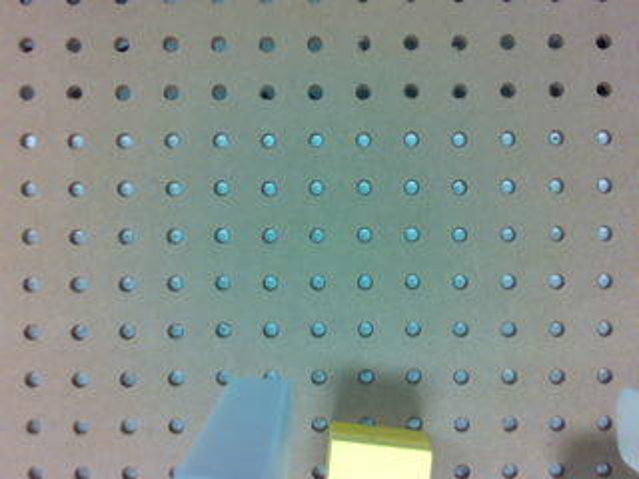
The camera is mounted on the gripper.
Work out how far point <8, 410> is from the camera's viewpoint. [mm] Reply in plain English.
Point <8, 410> has a depth from the camera of 328 mm.
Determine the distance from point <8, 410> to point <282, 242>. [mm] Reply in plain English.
The direct distance between point <8, 410> and point <282, 242> works out to 170 mm.
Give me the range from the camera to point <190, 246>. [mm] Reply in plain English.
Point <190, 246> sits 326 mm from the camera.
